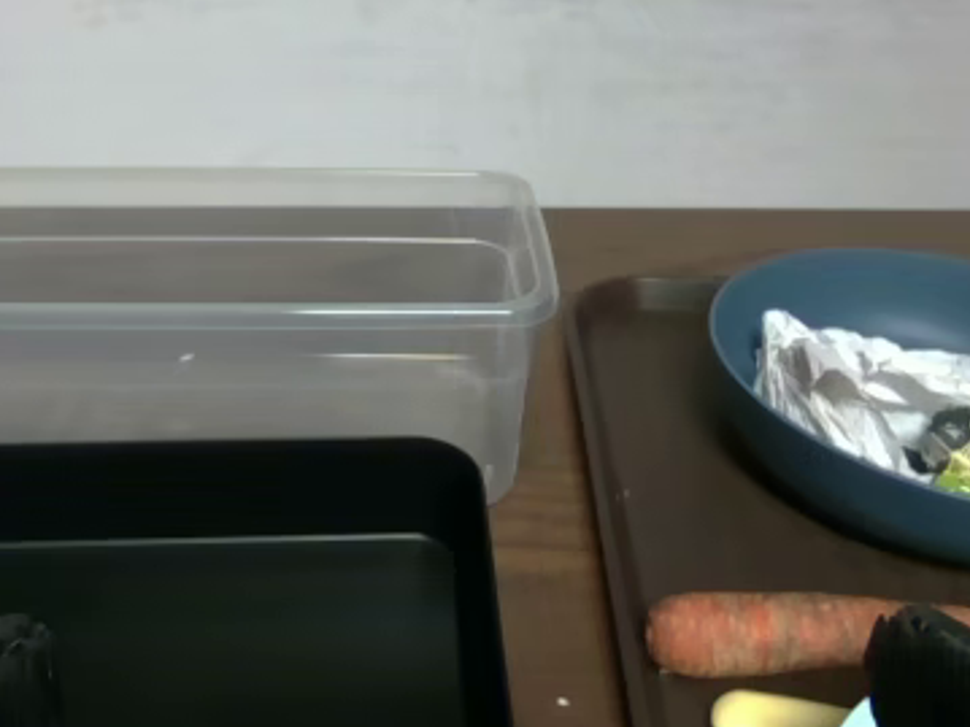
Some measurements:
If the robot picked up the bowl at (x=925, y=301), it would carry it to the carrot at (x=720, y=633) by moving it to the left in the frame.
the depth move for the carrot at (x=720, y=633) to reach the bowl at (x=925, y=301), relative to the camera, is farther
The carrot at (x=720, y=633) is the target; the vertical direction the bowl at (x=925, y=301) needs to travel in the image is down.
